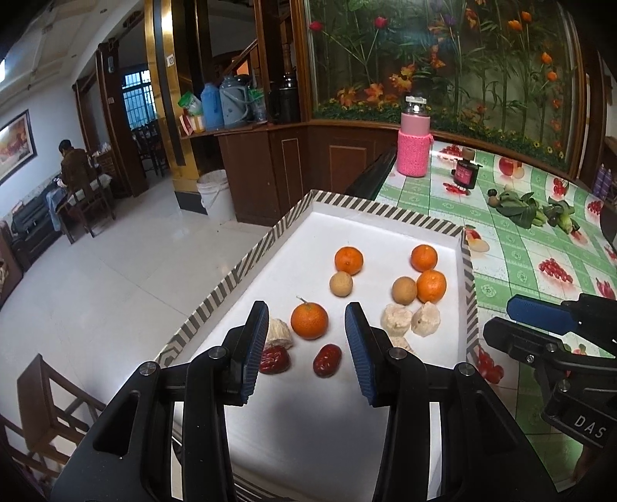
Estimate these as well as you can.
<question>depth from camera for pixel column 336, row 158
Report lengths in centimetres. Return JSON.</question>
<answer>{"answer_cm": 138.4}</answer>
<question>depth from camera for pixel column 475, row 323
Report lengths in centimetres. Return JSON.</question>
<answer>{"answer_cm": 15.8}</answer>
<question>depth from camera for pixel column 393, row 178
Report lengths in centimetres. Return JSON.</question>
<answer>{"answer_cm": 48.6}</answer>
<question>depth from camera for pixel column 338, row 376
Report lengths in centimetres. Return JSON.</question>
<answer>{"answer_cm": 17.0}</answer>
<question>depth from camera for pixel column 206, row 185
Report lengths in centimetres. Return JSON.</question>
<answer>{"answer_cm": 169.0}</answer>
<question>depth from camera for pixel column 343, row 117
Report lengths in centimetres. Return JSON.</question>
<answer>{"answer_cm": 123.7}</answer>
